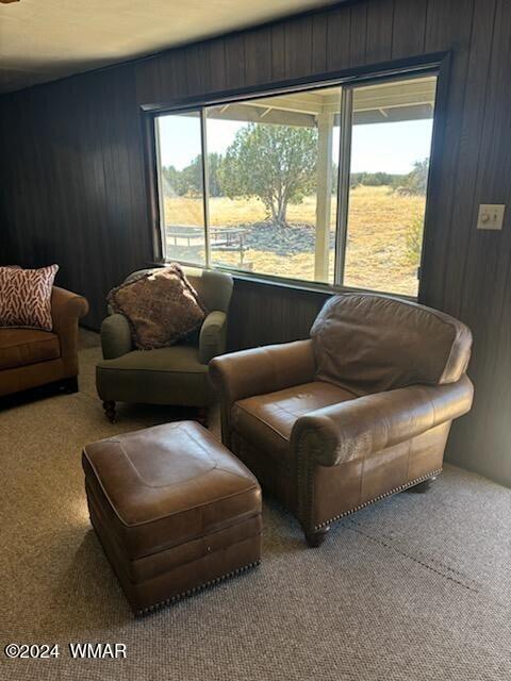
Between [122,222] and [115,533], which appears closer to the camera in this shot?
[115,533]

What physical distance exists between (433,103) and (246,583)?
2.29 metres

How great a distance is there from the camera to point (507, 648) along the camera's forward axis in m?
1.59

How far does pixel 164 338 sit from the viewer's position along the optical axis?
3160mm

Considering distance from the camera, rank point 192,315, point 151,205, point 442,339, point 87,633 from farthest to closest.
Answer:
point 151,205, point 192,315, point 442,339, point 87,633

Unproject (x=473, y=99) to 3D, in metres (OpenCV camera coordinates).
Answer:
(0.96, -1.06, 2.21)

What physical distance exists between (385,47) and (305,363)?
5.20 ft

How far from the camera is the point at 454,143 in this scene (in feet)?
7.55

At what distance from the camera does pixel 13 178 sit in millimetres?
5418

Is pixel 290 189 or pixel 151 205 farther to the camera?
pixel 151 205

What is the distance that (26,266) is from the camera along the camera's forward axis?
5652 millimetres

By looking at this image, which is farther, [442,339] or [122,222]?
[122,222]

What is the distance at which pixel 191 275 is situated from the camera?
3.50 metres

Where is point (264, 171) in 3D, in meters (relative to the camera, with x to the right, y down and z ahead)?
(0.06, -1.12, 3.34)

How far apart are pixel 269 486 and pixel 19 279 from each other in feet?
7.35

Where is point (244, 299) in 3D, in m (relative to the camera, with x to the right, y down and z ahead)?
(-0.08, -0.29, 3.52)

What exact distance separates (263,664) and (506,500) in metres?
1.41

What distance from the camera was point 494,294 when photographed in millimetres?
2312

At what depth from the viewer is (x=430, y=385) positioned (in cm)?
210

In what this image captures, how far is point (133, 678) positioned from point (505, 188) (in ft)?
7.59

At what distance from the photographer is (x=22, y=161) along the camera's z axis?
5230mm

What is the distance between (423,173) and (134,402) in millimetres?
2052

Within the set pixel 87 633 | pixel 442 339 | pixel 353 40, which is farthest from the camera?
pixel 353 40
